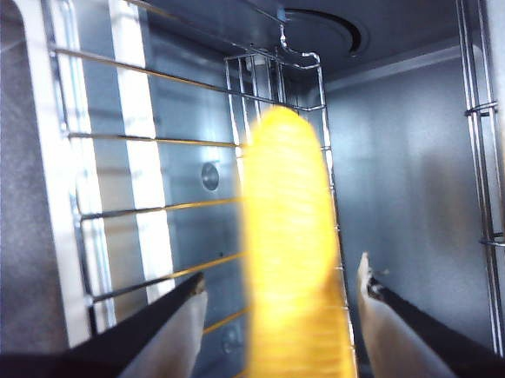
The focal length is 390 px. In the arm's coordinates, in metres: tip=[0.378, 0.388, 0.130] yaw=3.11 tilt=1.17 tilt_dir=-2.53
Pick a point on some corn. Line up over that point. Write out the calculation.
Corn: at (292, 261)
Where the gripper would land: (84, 283)
Error right in the image ≈ 0.030 m
Error up in the image ≈ 0.010 m
Image right, in the arm's axes = (cos(yaw), sin(yaw)) = (cos(3.11), sin(3.11)) = (-1.000, 0.032)
Image up, in the arm's axes = (-sin(yaw), cos(yaw)) = (-0.032, -1.000)
Move = error right · image right + error up · image up = 0.030 · (-1.000, 0.032) + 0.010 · (-0.032, -1.000) = (-0.030, -0.009) m
New position = tip + move = (0.378, 0.388) + (-0.030, -0.009) = (0.348, 0.379) m
Distance to move = √((-0.030)² + (-0.009)²) = 0.031 m
Lined up to begin with (within 0.02 m)? 0.031 ≥ 0.02, so no
